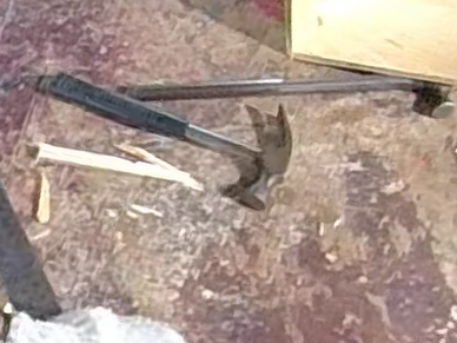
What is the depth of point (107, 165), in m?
0.664
